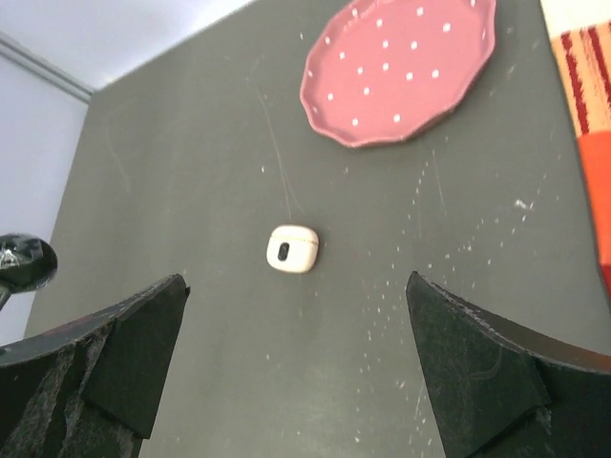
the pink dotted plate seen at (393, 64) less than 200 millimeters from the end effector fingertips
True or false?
False

